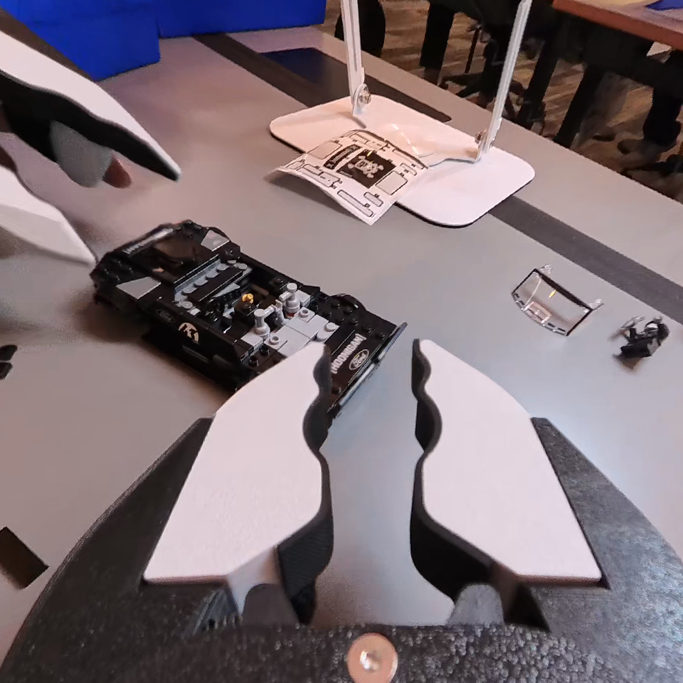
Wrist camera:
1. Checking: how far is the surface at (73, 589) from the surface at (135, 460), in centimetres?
13.3 cm
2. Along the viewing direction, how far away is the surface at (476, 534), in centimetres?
6.4 cm
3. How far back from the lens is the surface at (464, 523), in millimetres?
66 mm
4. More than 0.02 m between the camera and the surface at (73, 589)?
Yes
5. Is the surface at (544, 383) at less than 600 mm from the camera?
Yes
